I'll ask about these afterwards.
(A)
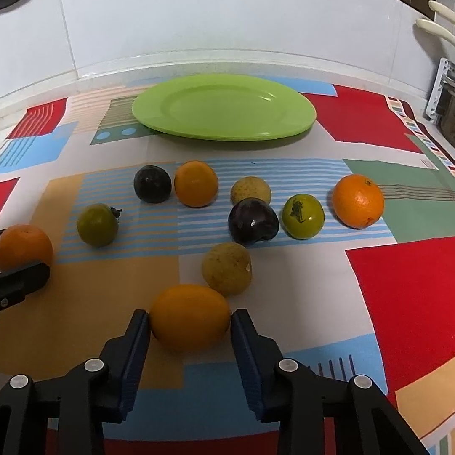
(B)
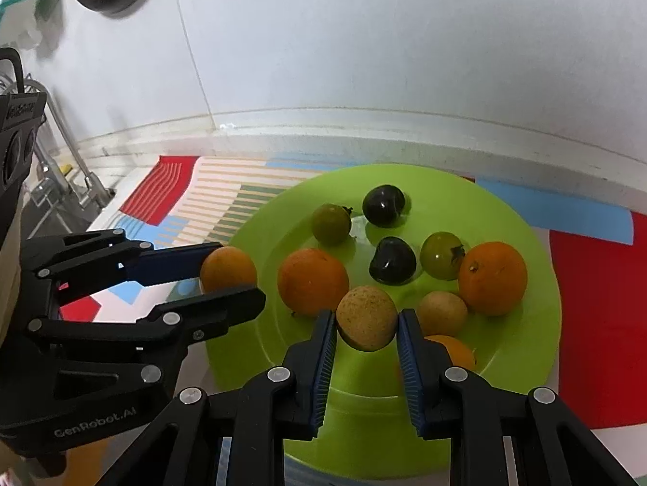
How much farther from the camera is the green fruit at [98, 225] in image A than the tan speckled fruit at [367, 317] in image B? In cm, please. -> 5 centimetres
